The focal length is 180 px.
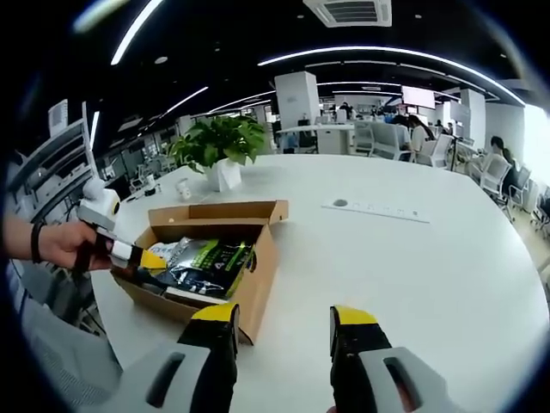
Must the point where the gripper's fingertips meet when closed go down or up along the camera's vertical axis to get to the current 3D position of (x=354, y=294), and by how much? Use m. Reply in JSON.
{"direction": "down", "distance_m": 0.052}

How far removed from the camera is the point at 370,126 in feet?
6.66

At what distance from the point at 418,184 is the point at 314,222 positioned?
0.47 meters

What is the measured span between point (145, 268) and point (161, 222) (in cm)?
19.4

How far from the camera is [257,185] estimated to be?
0.68m

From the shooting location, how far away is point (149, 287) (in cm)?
23.3

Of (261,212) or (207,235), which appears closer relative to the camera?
(207,235)

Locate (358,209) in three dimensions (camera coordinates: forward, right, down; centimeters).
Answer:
(43.9, 19.3, -3.2)

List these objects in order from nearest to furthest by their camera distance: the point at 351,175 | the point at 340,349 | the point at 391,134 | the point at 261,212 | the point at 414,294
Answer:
1. the point at 340,349
2. the point at 414,294
3. the point at 261,212
4. the point at 351,175
5. the point at 391,134

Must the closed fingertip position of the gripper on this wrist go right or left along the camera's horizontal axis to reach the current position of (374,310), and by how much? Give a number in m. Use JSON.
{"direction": "right", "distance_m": 0.115}

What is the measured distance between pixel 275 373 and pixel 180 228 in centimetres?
29.9

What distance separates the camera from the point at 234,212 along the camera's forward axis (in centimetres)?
44.9

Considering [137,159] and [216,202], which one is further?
[137,159]

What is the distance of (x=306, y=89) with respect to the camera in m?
4.13

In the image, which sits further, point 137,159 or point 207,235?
point 137,159

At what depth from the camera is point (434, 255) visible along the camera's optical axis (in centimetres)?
26.0

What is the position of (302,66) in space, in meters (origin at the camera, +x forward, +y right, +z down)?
(3.712, 0.538, -4.382)

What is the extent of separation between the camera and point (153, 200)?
0.79 m

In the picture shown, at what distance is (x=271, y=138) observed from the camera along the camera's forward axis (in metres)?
4.92

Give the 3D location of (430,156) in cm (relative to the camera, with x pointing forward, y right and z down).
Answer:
(164.9, 186.9, -84.2)

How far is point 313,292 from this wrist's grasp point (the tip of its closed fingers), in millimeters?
143

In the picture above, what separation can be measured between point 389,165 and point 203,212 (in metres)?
0.81

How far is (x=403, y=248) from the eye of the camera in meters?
0.30

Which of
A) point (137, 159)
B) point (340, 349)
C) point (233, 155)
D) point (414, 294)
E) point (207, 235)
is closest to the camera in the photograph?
point (340, 349)

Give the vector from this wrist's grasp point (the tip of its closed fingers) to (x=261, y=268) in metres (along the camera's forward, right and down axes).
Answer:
(0.110, -0.041, 0.008)

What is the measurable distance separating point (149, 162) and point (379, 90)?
7.84 metres

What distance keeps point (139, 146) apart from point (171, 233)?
6621mm
